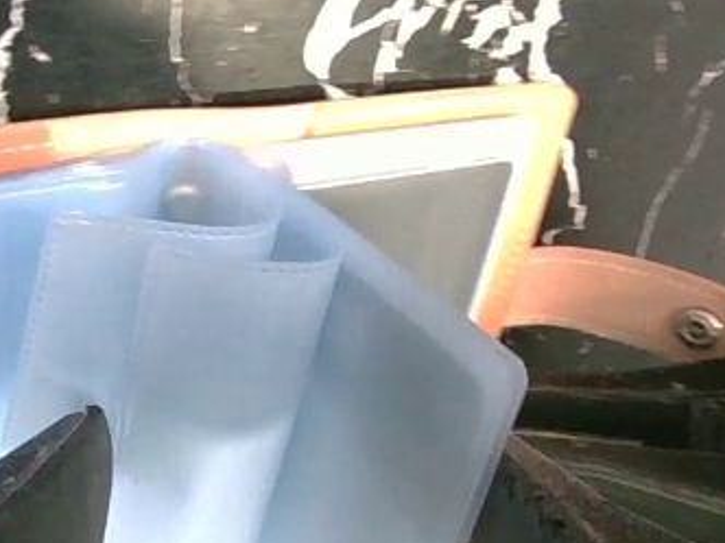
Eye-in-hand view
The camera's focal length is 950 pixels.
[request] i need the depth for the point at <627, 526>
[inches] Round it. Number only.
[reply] 4
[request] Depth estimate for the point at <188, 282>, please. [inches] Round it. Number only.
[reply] 5
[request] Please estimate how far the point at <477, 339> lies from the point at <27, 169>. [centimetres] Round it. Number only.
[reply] 7
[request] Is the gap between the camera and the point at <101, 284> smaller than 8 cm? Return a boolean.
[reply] False
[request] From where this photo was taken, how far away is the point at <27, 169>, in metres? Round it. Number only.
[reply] 0.13
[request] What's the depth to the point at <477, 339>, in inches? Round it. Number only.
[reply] 5
